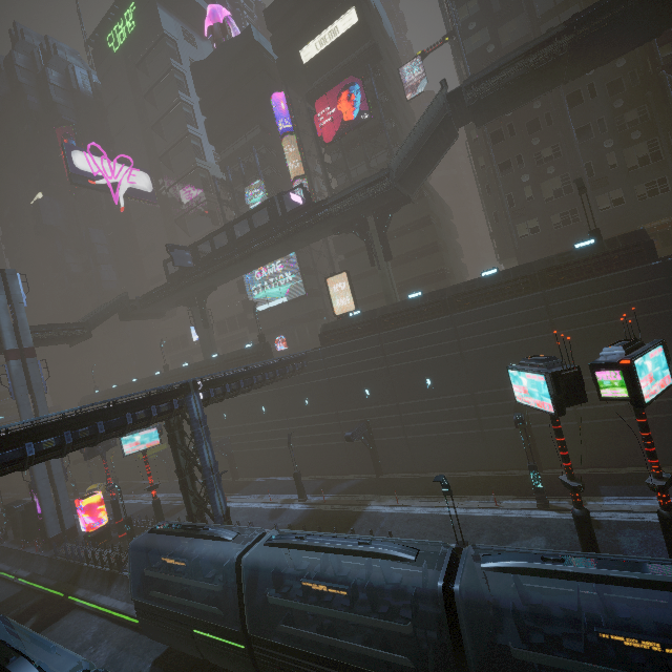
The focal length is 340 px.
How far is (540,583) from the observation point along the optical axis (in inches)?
560

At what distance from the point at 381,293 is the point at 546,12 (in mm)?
27930

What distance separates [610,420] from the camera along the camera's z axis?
2103 cm

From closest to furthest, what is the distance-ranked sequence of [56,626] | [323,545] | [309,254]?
[323,545]
[56,626]
[309,254]

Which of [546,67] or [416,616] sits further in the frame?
[546,67]

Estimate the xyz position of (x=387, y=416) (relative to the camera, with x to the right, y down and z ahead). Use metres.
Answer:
(4.40, 6.80, 28.44)

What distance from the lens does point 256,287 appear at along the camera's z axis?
4753 cm

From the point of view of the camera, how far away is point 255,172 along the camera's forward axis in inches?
1864

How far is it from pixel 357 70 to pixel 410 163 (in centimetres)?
2004

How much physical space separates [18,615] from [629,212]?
181 ft

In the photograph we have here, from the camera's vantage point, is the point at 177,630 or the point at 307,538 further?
the point at 177,630

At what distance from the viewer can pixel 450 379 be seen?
25.7 m

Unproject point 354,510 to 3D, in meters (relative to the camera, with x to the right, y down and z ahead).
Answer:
(1.33, 12.62, 24.25)

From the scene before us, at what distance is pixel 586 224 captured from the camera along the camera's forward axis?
29.6 metres

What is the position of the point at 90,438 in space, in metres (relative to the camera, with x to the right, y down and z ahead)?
(-11.86, 4.95, 16.25)

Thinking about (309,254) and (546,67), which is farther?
(309,254)

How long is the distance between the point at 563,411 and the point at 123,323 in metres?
80.1

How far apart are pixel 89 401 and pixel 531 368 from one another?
209ft

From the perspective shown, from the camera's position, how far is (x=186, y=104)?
59281 millimetres

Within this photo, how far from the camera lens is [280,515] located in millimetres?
26531

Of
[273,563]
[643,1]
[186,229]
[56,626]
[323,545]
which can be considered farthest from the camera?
[186,229]

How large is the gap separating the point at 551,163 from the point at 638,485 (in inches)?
1052

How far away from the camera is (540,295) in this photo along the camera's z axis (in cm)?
2216
